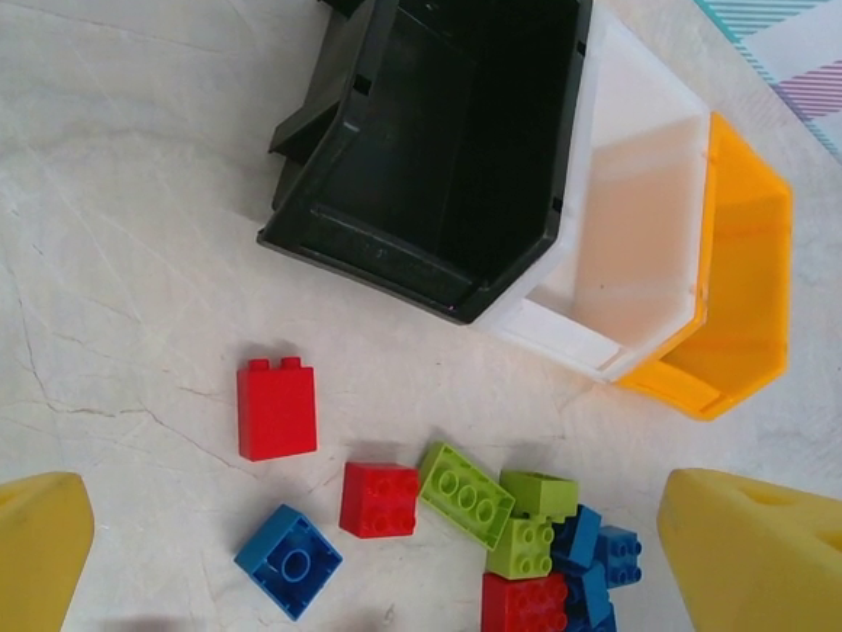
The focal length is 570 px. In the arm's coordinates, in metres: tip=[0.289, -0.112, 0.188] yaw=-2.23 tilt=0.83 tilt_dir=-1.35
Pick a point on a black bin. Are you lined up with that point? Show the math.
Black bin: at (427, 141)
Going straight down, the gripper lands at: (131, 425)
Gap right in the image ~ 0.151 m
Gap up in the image ~ 0.151 m
Image right, in the arm's axes = (cos(yaw), sin(yaw)) = (cos(-2.23), sin(-2.23)) = (-0.612, -0.790)
Image up, in the arm's axes = (-sin(yaw), cos(yaw)) = (0.790, -0.612)
Move = gap right * image right + gap up * image up = 0.151 * (-0.612, -0.790) + 0.151 * (0.790, -0.612) = (0.027, -0.212) m
Goal = tip + move = (0.289, -0.112) + (0.027, -0.212) = (0.316, -0.324) m
Distance to move = sqrt(0.027**2 + (-0.212)**2) = 0.214 m
Lined up (within 0.02 m)? 0.214 >= 0.02, so no
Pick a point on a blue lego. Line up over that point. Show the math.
Blue lego: at (288, 558)
Going straight down, the gripper lands at: (131, 425)
Gap right in the image ~ 0.065 m
Gap up in the image ~ -0.060 m
Image right, in the arm's axes = (cos(yaw), sin(yaw)) = (cos(-2.23), sin(-2.23)) = (-0.612, -0.790)
Image up, in the arm's axes = (-sin(yaw), cos(yaw)) = (0.790, -0.612)
Move = gap right * image right + gap up * image up = 0.065 * (-0.612, -0.790) + (-0.060) * (0.790, -0.612) = (-0.087, -0.015) m
Goal = tip + move = (0.289, -0.112) + (-0.087, -0.015) = (0.202, -0.127) m
Distance to move = sqrt((-0.087)**2 + (-0.015)**2) = 0.088 m
Lined up already (within 0.02 m)? 0.088 >= 0.02, so no
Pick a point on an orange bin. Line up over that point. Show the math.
Orange bin: at (717, 363)
Going straight down, the gripper lands at: (131, 425)
Gap right in the image ~ 0.391 m
Gap up in the image ~ 0.025 m
Image right, in the arm's axes = (cos(yaw), sin(yaw)) = (cos(-2.23), sin(-2.23)) = (-0.612, -0.790)
Image up, in the arm's axes = (-sin(yaw), cos(yaw)) = (0.790, -0.612)
Move = gap right * image right + gap up * image up = 0.391 * (-0.612, -0.790) + 0.025 * (0.790, -0.612) = (-0.220, -0.324) m
Goal = tip + move = (0.289, -0.112) + (-0.220, -0.324) = (0.069, -0.436) m
Distance to move = sqrt((-0.220)**2 + (-0.324)**2) = 0.392 m
Lined up already (within 0.02 m)? 0.392 >= 0.02, so no
